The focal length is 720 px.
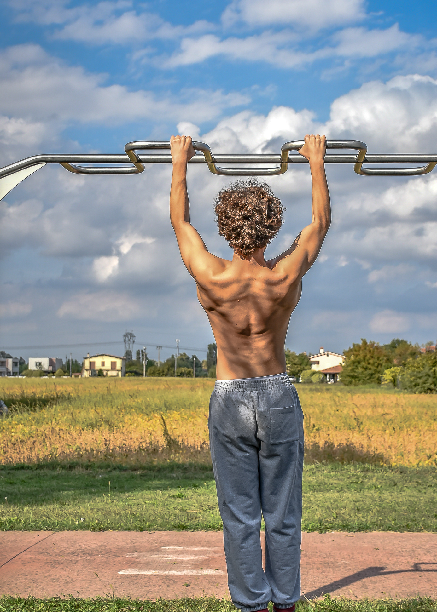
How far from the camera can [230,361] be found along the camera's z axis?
3.46 meters

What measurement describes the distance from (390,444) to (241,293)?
11.2 metres

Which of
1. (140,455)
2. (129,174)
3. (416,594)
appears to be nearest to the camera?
(129,174)

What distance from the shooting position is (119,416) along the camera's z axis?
61.8 feet

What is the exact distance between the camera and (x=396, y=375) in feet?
209

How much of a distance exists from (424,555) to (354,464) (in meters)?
5.84

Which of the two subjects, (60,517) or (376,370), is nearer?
(60,517)

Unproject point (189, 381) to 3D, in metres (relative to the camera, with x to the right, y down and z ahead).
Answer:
(-2.00, 5.18, 49.08)

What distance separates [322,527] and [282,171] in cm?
473

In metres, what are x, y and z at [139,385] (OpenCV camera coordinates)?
(-4.38, 4.45, 40.26)

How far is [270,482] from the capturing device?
3368mm

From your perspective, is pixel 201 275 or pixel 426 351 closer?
pixel 201 275

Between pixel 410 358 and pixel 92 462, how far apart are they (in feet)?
171

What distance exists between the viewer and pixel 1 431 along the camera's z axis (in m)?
16.1

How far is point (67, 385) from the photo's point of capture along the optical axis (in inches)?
1535

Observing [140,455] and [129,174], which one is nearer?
[129,174]

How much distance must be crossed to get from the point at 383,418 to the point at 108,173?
1637 centimetres

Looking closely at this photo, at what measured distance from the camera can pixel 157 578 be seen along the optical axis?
579 cm

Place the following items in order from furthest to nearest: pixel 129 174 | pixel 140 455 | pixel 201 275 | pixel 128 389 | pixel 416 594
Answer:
1. pixel 128 389
2. pixel 140 455
3. pixel 416 594
4. pixel 129 174
5. pixel 201 275

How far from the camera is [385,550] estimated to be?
6.61 m

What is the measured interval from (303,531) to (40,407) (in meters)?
18.3

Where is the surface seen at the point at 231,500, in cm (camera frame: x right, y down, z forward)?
(6, 92, 335)

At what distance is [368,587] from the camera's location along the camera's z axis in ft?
18.1
